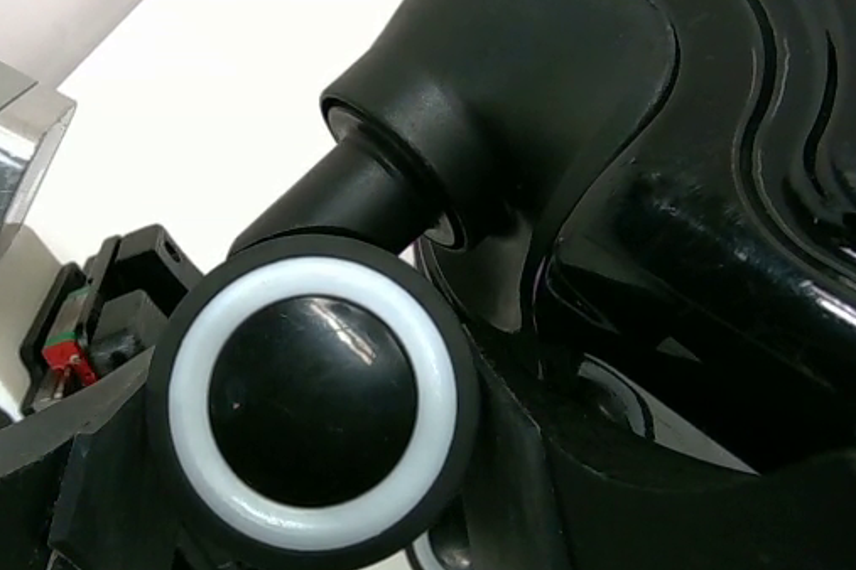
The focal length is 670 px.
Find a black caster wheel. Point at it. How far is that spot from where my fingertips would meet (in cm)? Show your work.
Where the fingertips would meet: pixel (313, 343), depth ≈ 14.9 cm
Black caster wheel: pixel (313, 417), depth ≈ 10.2 cm
Forward = object depth - fingertip depth = 10.2 - 14.9 = -4.7 cm
Right of the fingertips ≈ 0.2 cm
Down from the fingertips ≈ 0.5 cm
Distance = √(forward² + right² + down²) = √((-4.7)² + 0.2² + 0.5²) = 4.7 cm
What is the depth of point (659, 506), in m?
0.048
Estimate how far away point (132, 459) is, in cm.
9.9
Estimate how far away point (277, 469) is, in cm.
10.1
